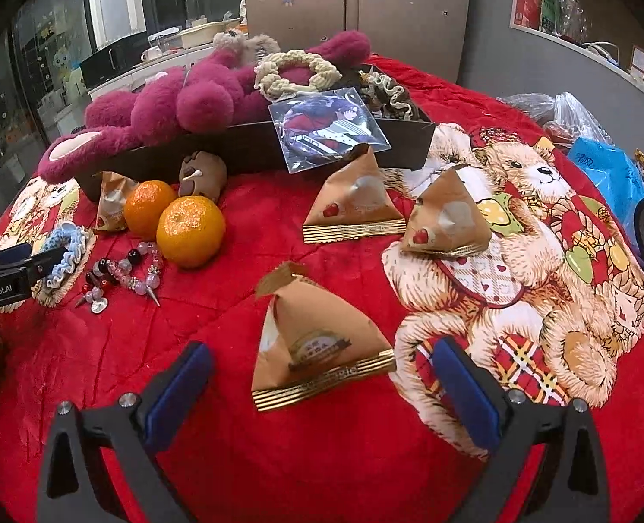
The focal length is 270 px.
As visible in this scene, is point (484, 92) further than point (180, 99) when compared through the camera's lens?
Yes

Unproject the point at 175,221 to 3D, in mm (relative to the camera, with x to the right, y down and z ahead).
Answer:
(-76, -21, 121)

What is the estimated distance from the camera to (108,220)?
0.145m

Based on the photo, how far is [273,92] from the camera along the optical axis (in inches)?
6.58

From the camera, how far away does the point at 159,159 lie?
0.160 meters

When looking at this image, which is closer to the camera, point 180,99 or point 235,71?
point 180,99

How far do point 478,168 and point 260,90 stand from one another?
0.191 m

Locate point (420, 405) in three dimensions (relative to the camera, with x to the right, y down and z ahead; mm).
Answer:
(40, 59, 91)

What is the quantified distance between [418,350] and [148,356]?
0.129 meters

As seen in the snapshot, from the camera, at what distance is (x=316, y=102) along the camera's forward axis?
0.150 m

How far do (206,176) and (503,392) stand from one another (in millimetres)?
187

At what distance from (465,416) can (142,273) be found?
0.579 ft

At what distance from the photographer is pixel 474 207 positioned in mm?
119

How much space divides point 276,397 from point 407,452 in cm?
5.7

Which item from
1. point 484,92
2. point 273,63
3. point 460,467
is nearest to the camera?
point 460,467

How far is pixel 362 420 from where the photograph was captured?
0.295 ft

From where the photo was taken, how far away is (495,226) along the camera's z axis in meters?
0.152

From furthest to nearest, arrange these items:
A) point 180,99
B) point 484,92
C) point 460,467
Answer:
point 484,92 → point 180,99 → point 460,467

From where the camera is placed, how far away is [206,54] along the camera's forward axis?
1073 mm

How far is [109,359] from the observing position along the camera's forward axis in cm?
10.0

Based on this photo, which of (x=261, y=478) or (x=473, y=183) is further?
(x=473, y=183)

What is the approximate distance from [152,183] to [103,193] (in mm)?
51

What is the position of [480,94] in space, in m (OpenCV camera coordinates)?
(0.274, -0.290, 0.330)
